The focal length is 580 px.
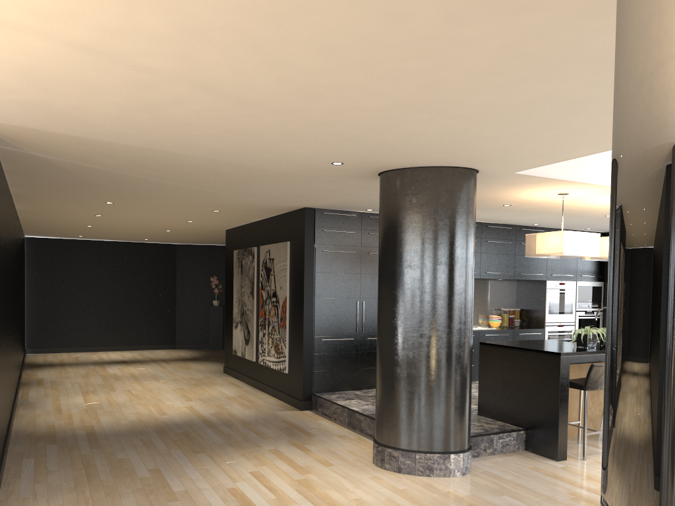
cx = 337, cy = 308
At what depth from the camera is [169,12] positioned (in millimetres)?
2286

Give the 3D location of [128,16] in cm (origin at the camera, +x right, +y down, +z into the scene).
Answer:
(-84, -117, 233)

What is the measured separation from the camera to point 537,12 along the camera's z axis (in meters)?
2.24

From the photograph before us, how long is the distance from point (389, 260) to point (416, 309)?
0.52 m

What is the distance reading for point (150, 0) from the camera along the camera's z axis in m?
2.20

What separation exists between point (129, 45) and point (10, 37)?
19.7 inches

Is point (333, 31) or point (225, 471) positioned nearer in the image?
point (333, 31)

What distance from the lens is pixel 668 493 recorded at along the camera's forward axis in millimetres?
383

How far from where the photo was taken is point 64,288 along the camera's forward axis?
13.9 m

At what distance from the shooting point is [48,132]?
4147 millimetres

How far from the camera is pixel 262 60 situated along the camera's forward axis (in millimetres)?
2756

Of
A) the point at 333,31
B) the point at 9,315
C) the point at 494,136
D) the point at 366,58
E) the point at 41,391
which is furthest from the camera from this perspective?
the point at 41,391

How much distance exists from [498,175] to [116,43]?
3774mm

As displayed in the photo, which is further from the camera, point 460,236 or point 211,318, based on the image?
point 211,318

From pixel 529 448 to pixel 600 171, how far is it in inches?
114

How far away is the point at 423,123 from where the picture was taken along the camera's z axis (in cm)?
376

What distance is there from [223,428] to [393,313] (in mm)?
2746

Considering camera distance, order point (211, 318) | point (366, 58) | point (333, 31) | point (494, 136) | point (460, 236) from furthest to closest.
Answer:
point (211, 318) > point (460, 236) > point (494, 136) > point (366, 58) > point (333, 31)

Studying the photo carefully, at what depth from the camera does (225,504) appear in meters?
4.44

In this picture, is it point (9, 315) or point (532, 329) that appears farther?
point (532, 329)

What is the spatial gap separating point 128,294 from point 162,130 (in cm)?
1131

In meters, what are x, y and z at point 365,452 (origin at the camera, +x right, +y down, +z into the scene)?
(0.28, 1.46, 5.88)

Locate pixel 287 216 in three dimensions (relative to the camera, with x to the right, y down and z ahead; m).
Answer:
(-0.72, -1.32, 8.32)
